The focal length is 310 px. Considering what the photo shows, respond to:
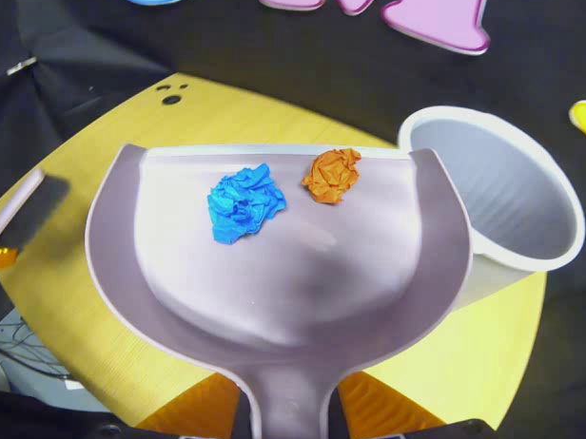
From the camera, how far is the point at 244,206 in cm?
17.8

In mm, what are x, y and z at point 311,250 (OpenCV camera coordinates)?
(11, 20, 175)

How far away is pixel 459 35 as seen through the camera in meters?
0.307

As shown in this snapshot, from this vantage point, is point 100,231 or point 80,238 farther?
point 80,238

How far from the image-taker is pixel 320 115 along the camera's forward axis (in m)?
0.684

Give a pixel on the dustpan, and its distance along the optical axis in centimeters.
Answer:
(285, 279), 16.7 centimeters

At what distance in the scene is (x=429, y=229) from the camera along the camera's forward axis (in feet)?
0.571

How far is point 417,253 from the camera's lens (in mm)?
173

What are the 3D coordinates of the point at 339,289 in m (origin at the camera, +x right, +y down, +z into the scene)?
(0.026, 0.044, 0.164)

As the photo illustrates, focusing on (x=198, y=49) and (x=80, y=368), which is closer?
(x=80, y=368)

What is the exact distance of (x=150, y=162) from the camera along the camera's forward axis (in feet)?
0.622

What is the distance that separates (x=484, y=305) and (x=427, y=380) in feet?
0.579

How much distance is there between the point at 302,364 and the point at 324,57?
570mm

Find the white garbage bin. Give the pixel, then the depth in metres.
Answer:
[514,194], 0.316 metres

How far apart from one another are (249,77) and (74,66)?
0.647 m

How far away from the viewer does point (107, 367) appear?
339 mm

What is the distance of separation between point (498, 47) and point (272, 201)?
1.343ft

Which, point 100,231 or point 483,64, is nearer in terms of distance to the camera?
point 100,231

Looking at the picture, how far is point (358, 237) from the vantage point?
0.584 feet
